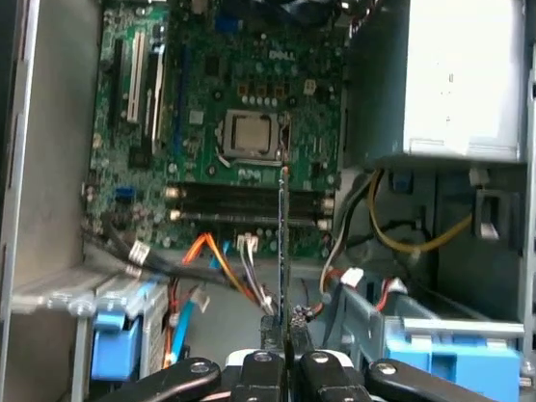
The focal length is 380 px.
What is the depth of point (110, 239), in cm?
31.7
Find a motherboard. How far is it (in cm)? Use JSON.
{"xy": [215, 101], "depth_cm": 38.1}
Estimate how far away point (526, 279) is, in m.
0.236
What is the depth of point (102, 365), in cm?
23.0
